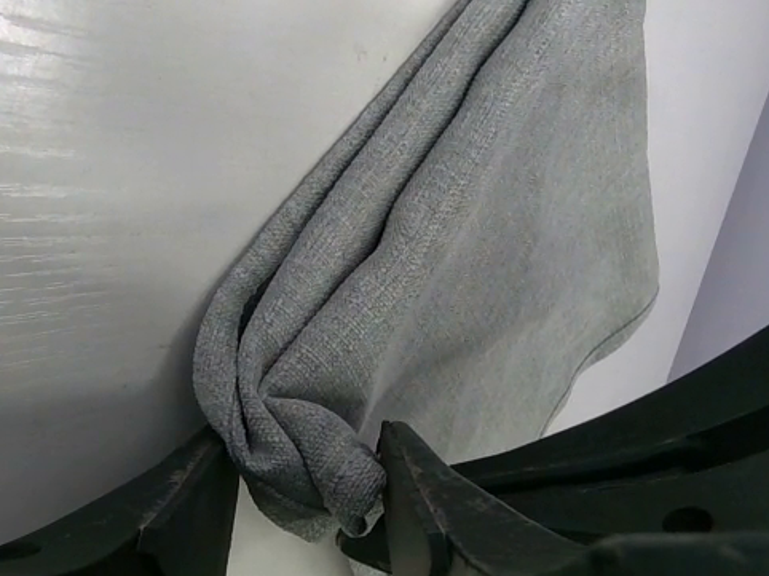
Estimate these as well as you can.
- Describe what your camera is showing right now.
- Two black gripper fingers are around the bunched end of a grey woven cloth that lies on a shiny, pale surface.
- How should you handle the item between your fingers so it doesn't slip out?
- Close your fingers firmly on the bunched folds and lift slowly, since the material is soft and can slide free.
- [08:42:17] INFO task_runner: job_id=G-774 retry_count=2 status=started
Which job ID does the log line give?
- The job ID in the log line is G-774.
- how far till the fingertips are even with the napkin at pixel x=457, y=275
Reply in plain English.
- The forward distance from the fingertips along the gripper's axis to the napkin at pixel x=457, y=275 is 63mm.
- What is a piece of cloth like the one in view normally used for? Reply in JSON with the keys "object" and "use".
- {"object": "grey cloth", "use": "wiping or covering things"}
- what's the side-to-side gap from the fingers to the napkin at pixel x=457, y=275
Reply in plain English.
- In the left-right direction, the napkin at pixel x=457, y=275 is displaced from the claw by 45mm to the right.
